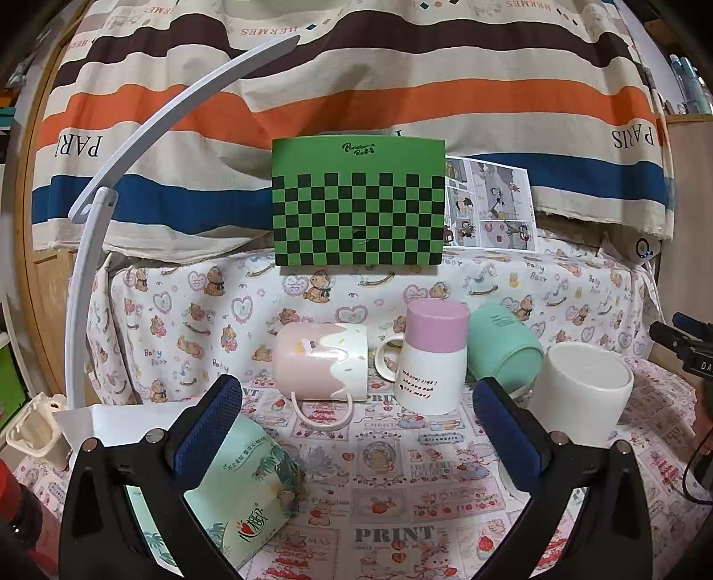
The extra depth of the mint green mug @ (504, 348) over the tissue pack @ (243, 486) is 11.5 centimetres.
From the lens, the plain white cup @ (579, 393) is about 11.3 centimetres away.
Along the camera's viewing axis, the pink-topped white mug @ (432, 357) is 25.0 centimetres out.
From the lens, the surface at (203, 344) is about 32.7 centimetres away.
